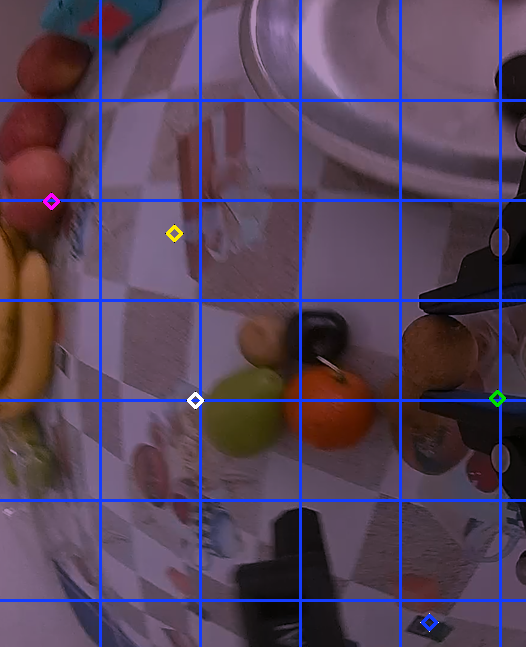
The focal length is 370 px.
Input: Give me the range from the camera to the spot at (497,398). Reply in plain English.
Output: 0.078 m or so.
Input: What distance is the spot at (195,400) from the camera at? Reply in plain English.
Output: Maybe 0.212 m.
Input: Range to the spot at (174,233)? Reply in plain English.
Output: The camera is 0.211 m from the spot at (174,233).
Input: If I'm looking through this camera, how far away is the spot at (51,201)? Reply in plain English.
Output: I'd estimate 0.262 m.
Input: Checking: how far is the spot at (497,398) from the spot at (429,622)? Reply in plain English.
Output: roughly 0.166 m
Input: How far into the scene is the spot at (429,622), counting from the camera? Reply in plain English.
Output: Roughly 0.143 m.
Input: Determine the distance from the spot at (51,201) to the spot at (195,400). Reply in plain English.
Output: I get 0.209 m.
